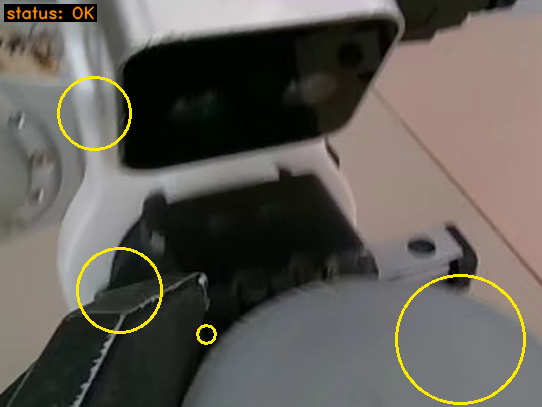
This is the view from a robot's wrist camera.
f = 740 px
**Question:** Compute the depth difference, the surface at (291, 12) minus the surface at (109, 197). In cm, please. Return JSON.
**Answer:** {"value_cm": -4.0}

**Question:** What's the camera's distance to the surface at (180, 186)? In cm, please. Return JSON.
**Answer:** {"value_cm": 14.0}

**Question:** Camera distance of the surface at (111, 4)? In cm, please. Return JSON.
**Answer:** {"value_cm": 10.0}

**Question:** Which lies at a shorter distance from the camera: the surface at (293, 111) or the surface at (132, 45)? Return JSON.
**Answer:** {"value": "surface at (132, 45)"}

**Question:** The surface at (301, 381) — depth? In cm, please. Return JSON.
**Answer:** {"value_cm": 9.0}

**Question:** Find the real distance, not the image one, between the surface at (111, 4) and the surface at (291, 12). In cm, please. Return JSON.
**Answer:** {"value_cm": 2.3}

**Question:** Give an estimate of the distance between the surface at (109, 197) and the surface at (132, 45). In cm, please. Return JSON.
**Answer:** {"value_cm": 4.9}

